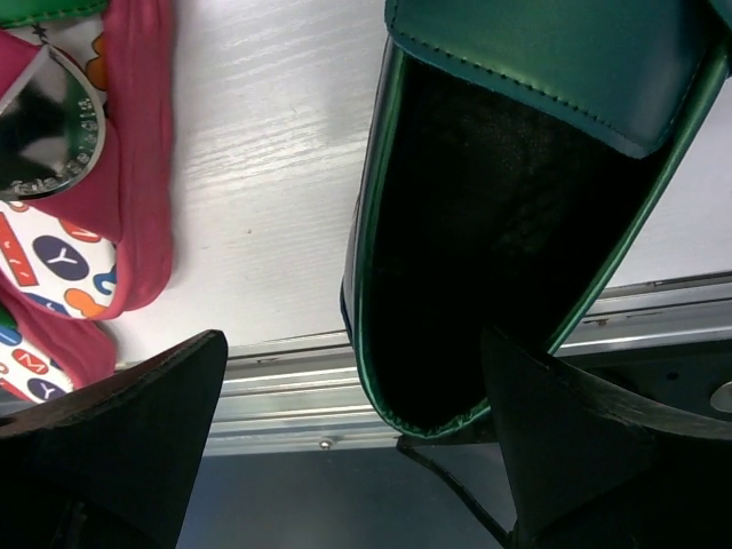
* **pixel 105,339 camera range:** 0.293 metres
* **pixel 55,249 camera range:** 0.211 metres
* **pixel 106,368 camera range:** 0.297 metres
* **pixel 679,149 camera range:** 0.115 metres
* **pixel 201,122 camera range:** 0.202 metres
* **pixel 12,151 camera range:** 0.140 metres
